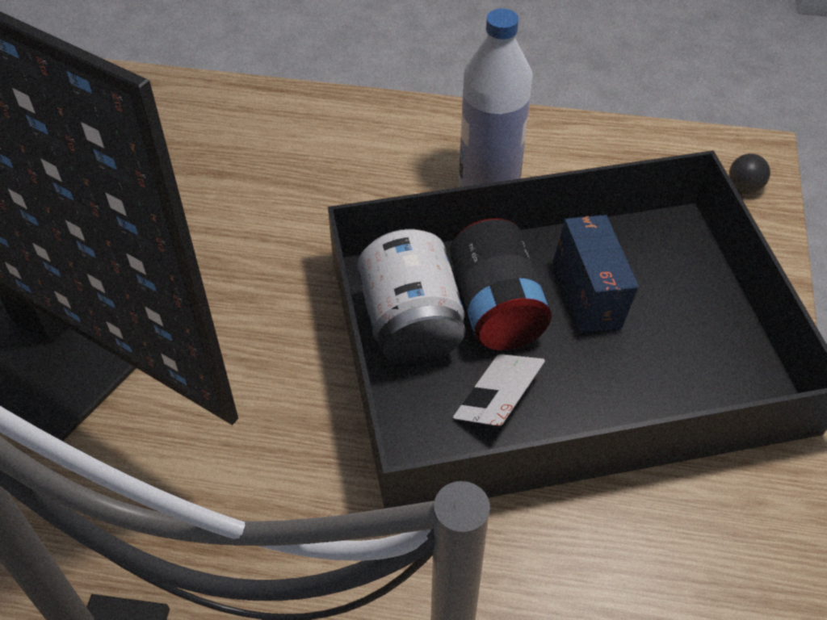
The camera sees the bottle at 495,105 at a depth of 952 mm.
The z-distance from the camera to point 337,281 is 982 mm.
The card at 499,389 appears at a camera distance of 888 mm.
